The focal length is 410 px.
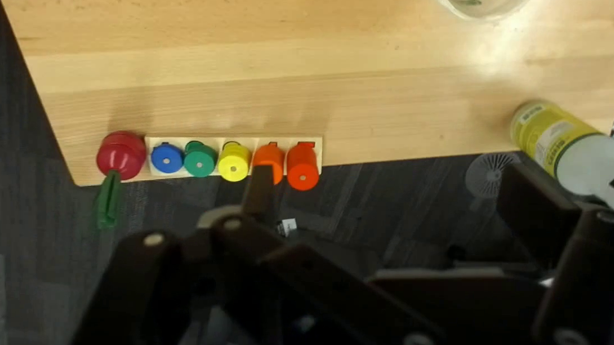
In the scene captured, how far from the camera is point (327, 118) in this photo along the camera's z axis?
1.680 feet

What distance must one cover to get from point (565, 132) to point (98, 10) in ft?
1.71

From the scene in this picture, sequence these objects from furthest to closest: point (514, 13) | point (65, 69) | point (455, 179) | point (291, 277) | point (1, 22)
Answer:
point (455, 179) > point (1, 22) > point (65, 69) > point (514, 13) > point (291, 277)

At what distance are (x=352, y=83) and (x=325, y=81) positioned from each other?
0.109 ft

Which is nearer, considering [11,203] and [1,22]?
[1,22]

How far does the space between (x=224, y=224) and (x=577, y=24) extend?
524mm

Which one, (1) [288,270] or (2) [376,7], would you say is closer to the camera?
(1) [288,270]

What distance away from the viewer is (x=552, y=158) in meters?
0.44

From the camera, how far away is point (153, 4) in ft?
1.44

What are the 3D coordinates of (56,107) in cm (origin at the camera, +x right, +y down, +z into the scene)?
(-29.5, -7.7, 49.6)

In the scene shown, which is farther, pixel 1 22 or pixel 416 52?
pixel 1 22

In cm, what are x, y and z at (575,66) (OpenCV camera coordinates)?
(33.0, -13.1, 48.8)

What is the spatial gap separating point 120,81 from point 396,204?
4.337 ft

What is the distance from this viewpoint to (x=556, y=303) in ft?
0.24

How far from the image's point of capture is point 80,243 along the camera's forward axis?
1.73 m

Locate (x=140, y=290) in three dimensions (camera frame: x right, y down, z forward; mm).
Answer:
(-34, 24, 87)

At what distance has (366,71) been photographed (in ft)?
1.58

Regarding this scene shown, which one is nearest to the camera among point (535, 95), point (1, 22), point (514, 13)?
point (514, 13)

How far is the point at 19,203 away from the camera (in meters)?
1.62

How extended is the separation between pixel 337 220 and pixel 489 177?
0.63 m

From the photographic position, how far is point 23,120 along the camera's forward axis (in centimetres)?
145.9

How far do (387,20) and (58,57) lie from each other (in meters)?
0.37

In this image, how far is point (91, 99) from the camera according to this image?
1.613 ft
